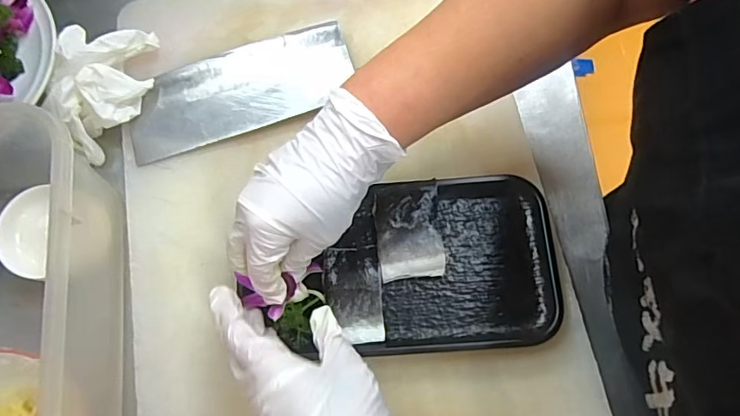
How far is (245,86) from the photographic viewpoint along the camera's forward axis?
43.9 cm

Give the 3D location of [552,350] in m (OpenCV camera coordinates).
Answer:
(0.137, 0.107, 0.376)

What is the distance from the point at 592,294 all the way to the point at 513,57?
0.710 ft

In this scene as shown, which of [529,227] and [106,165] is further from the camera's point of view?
[106,165]

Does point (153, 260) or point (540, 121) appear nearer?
point (153, 260)

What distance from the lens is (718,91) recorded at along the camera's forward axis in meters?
0.20

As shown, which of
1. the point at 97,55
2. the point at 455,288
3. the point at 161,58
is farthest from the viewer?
the point at 161,58

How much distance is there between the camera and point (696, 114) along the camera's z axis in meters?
0.21

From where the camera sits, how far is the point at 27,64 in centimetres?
43.6

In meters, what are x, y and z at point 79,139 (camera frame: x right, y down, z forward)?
(-0.253, -0.059, 0.432)

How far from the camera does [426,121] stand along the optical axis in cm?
31.0

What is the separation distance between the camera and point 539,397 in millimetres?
368

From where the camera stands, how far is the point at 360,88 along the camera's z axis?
0.998ft

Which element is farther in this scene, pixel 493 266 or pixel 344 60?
pixel 344 60

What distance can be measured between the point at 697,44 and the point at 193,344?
0.37 metres

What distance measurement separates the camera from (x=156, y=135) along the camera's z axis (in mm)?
436

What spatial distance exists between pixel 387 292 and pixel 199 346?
151 mm

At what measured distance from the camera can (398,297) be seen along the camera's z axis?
0.38m

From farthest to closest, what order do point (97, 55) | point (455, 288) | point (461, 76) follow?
point (97, 55)
point (455, 288)
point (461, 76)

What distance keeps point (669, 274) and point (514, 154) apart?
0.720ft

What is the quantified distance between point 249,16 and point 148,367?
323mm

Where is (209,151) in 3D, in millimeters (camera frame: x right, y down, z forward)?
(-139, -49, 430)

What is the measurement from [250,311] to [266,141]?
15.5 centimetres
